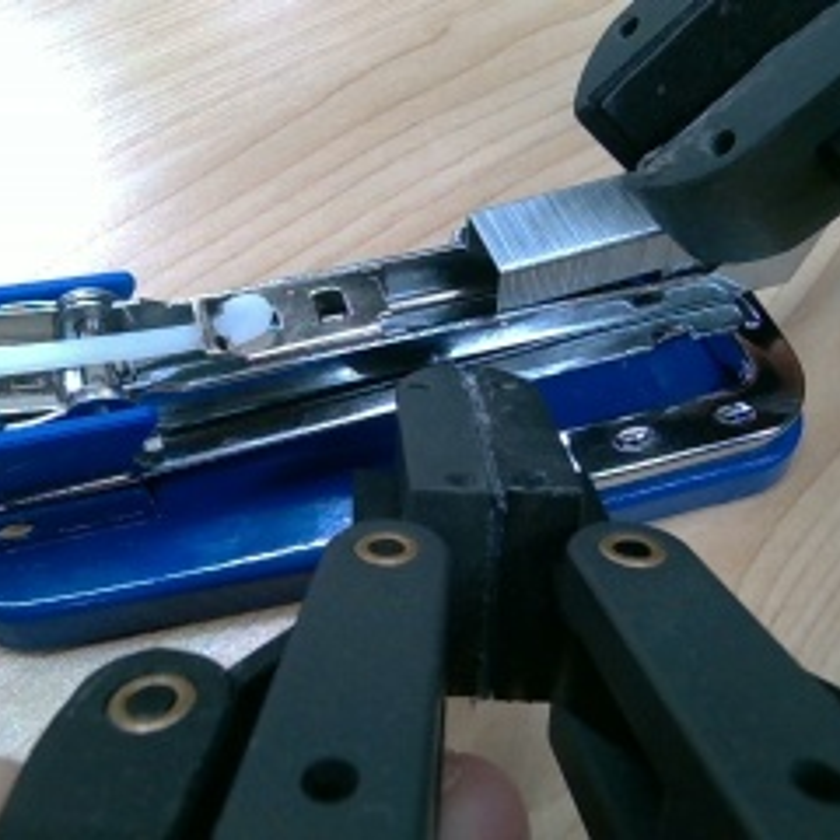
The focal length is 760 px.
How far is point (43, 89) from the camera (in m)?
0.178
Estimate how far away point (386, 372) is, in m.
0.106
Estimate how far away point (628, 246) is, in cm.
10.3
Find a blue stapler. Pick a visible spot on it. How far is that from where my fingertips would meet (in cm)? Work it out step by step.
Where the fingertips would meet: at (450, 470), depth ≈ 11.4 cm
Blue stapler: at (141, 432), depth ≈ 9.2 cm
Ahead = object depth - fingertip depth = 9.2 - 11.4 = -2.2 cm
Right of the fingertips ≈ -3.9 cm
Down from the fingertips ≈ -0.6 cm
Distance = √(ahead² + right² + down²) = √((-2.2)² + (-3.9)² + (-0.6)²) = 4.5 cm
